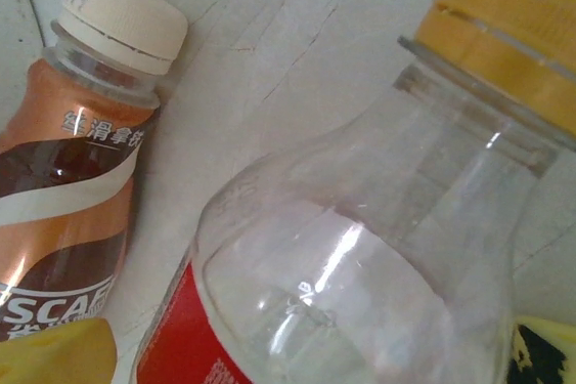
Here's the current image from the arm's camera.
* **the brown-labelled bottle near [54, 177] separation from fingertips:** 8.1cm
